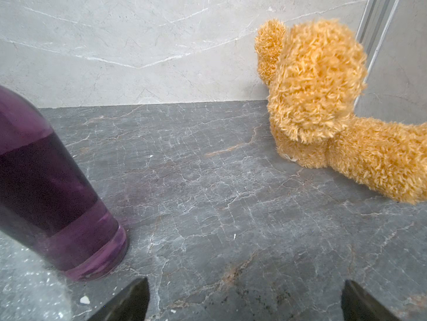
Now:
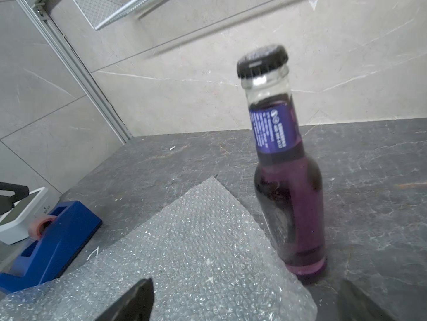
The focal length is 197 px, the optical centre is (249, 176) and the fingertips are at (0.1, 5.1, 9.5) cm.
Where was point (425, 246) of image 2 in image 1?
[220, 200]
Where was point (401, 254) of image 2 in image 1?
[202, 212]
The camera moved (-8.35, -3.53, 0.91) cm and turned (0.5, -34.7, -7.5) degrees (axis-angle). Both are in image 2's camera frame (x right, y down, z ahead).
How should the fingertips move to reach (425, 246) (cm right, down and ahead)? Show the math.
Match in image 1: (220, 200)
Lens distortion: small
Without the rotation = (220, 200) rotated by (-0.5, 34.7, 7.5) degrees = (343, 208)
Parallax in x = 343 - 425 = -82 px
Pixels from centre = 343 - 249 = 94 px
Depth = (focal length * move right - pixels from centre * move ahead) / parallax = (197 * (-8.35) - 94 * 0.91) / (-82) = (-1644.95 - 85.54) / (-82) = -1730.49 / (-82) = 21.1 cm
Right of the camera: about 19.0 cm
Down from the camera: about 7.1 cm
Offset = (right, down, depth) - fingertips = (19.0, 7.1, 21.1) - (0.1, 5.1, 9.5) = (18.9, 2.0, 11.6) cm
Between the fingers? no
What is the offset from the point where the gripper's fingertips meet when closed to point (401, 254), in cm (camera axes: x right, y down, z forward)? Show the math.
Match in image 1: (202, 212)
Lens distortion: small
Without the rotation = (202, 212) rotated by (-0.5, 34.7, 7.5) degrees = (321, 217)
Parallax in x = 321 - 401 = -80 px
Pixels from centre = 321 - 249 = 72 px
Depth = (focal length * move right - pixels from centre * move ahead) / parallax = (197 * (-8.35) - 72 * 0.91) / (-80) = (-1644.95 - 65.52) / (-80) = -1710.47 / (-80) = 21.4 cm
Right of the camera: about 16.7 cm
Down from the camera: about 8.0 cm
Offset = (right, down, depth) - fingertips = (16.7, 8.0, 21.4) - (0.1, 5.1, 9.5) = (16.6, 2.9, 11.9) cm
Between the fingers? no
